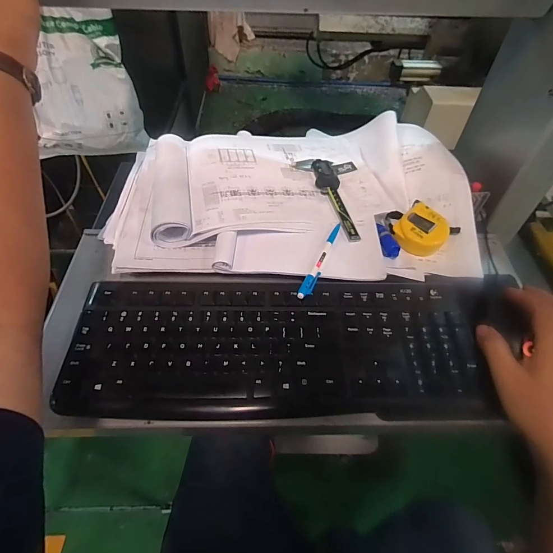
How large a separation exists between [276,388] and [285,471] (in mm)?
907

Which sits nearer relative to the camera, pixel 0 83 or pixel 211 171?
pixel 0 83

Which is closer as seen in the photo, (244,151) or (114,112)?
(244,151)

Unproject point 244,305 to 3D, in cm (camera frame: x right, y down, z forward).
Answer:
(-3.7, 3.4, 37.5)

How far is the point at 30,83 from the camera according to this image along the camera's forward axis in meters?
0.320

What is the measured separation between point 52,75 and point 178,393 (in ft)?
1.962

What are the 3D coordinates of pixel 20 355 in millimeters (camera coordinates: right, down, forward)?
(-210, 65, 266)

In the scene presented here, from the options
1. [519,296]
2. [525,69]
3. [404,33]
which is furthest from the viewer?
[404,33]

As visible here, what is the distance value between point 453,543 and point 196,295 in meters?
0.736

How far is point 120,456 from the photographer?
4.138 feet

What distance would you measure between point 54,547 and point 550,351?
5.044 feet

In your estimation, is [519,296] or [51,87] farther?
[51,87]

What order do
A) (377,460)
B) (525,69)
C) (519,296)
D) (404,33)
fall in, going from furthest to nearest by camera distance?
(404,33) → (377,460) → (525,69) → (519,296)

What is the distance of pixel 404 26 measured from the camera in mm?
1853

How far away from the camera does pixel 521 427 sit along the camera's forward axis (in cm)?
30.4

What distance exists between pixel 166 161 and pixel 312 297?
11.68 inches

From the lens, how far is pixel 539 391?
0.966 feet

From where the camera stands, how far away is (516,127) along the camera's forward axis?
1.478 feet

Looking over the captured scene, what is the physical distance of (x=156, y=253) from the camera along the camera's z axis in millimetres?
410

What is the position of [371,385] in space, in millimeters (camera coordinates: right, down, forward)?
(95, 109, 326)

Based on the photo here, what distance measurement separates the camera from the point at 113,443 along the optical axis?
1282 mm

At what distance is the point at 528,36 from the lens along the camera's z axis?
438 mm

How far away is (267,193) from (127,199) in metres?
0.214
